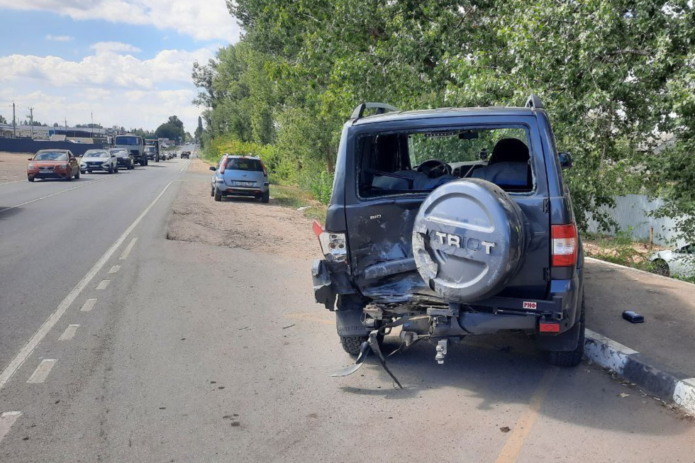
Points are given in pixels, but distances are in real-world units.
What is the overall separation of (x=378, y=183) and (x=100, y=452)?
120 inches

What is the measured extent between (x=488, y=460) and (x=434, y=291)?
134 cm

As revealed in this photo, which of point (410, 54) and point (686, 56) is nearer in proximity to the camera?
point (686, 56)

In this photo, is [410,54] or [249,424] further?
[410,54]

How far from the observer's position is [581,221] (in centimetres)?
1110

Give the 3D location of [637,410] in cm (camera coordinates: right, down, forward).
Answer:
(205, 126, 438)

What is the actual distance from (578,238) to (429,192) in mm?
1253

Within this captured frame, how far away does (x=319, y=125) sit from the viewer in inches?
1050

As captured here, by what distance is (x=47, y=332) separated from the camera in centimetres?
618

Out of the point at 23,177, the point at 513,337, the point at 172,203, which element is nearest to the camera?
the point at 513,337

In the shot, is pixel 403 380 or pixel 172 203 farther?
pixel 172 203

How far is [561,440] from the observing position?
3.86 meters

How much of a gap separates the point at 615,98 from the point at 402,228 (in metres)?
6.97

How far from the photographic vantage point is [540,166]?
4527mm

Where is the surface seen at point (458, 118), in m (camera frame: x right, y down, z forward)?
(0.86, -0.88, 4.79)

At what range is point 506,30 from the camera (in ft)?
35.8

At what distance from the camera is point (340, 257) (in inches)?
197

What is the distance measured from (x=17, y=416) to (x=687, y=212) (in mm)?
9731

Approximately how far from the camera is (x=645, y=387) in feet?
15.7

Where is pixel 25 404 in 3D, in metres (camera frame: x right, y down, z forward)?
(-2.29, 1.23, 4.40)

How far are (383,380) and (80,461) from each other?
232cm

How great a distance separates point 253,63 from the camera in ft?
113

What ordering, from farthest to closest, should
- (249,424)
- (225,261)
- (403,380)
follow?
(225,261) > (403,380) > (249,424)
